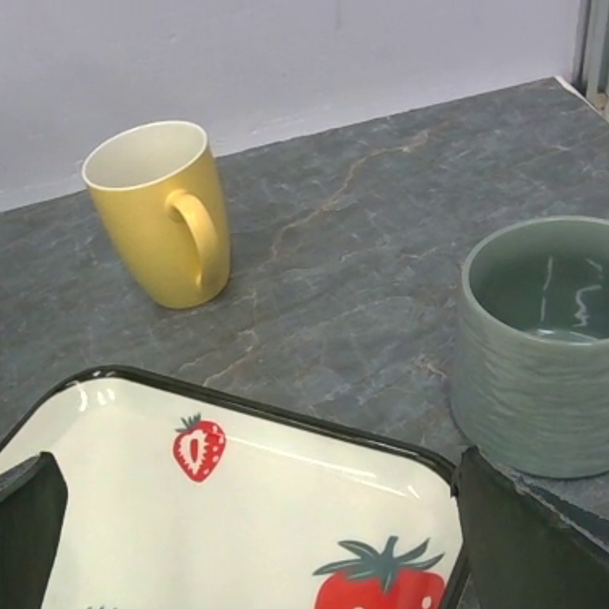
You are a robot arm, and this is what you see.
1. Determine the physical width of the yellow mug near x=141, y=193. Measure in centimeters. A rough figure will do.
The width across the yellow mug near x=141, y=193 works out to 7 cm.
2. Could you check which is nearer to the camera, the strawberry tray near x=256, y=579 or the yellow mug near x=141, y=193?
In this photo, of the strawberry tray near x=256, y=579 and the yellow mug near x=141, y=193, the one closer to the camera is the strawberry tray.
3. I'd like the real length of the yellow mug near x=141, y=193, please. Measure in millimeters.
The longest side of the yellow mug near x=141, y=193 is approximately 119 mm.
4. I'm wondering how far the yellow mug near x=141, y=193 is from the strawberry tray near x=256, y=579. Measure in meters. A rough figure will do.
The direct distance between the strawberry tray near x=256, y=579 and the yellow mug near x=141, y=193 works out to 0.22 m.
